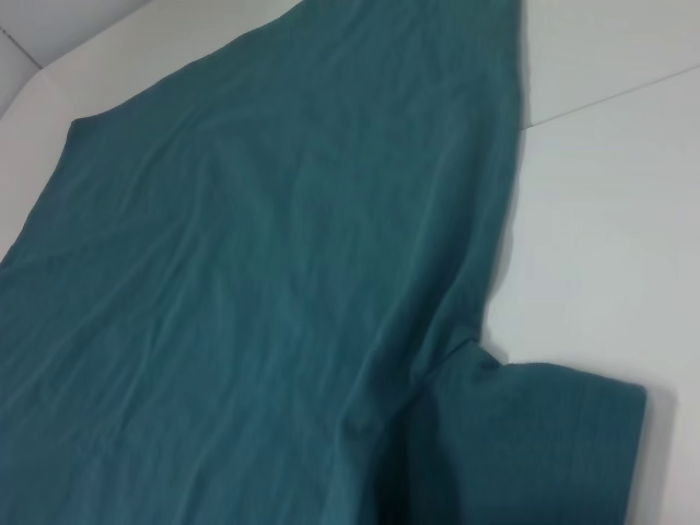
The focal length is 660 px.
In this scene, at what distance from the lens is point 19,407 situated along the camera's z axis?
457 mm

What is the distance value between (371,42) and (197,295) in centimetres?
24.4

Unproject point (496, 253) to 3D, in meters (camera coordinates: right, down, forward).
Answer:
(0.065, -0.006, 0.309)

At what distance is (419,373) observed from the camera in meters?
0.285

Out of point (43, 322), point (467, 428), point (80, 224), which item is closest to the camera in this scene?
point (467, 428)

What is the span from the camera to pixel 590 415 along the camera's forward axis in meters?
0.234

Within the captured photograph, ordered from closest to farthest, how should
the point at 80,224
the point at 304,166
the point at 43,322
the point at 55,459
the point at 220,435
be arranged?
the point at 220,435 → the point at 55,459 → the point at 304,166 → the point at 43,322 → the point at 80,224

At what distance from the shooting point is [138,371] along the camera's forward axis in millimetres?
408

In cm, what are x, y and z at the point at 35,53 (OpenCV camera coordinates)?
(-52.1, -34.6, 108.8)

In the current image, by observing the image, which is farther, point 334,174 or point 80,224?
point 80,224

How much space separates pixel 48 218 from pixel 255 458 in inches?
17.81

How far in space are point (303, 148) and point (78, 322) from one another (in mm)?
209

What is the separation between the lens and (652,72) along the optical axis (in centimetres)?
33.3

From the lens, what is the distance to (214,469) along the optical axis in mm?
319

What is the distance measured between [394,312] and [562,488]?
0.119 m

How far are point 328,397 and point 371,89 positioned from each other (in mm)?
252

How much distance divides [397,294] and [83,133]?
1.860 feet

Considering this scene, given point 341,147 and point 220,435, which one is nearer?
point 220,435

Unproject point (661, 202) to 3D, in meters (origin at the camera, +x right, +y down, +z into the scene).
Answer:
(0.128, -0.026, 0.280)

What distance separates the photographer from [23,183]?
0.777 m

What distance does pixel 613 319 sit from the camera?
257 millimetres

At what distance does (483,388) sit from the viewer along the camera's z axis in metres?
0.263
